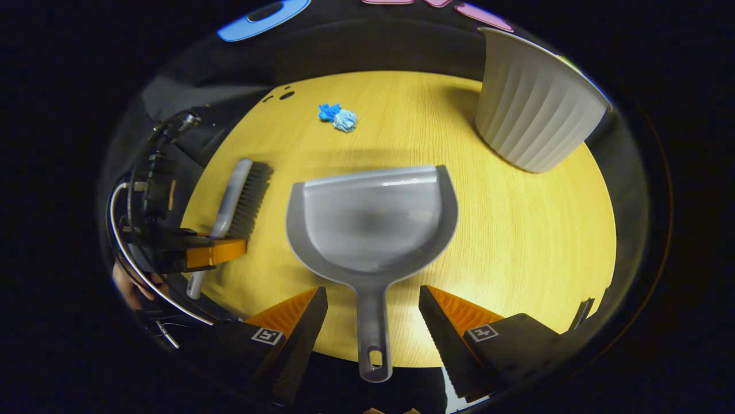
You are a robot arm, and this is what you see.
Now find how far the broom at pixel (240, 198) is from the grey dustpan at pixel (373, 225). 21.5 cm.
Which object lies further away from the lens, the grey dustpan at pixel (373, 225) or pixel (282, 310)? The grey dustpan at pixel (373, 225).
Tell me the distance from the camera to pixel (407, 93). 33.2 cm.
Camera-to-broom at pixel (240, 198) range? 24.1 cm.
What depth does the camera see pixel (239, 235) at? 22.9 cm.
please estimate depth for pixel (229, 253) 19.0 cm.
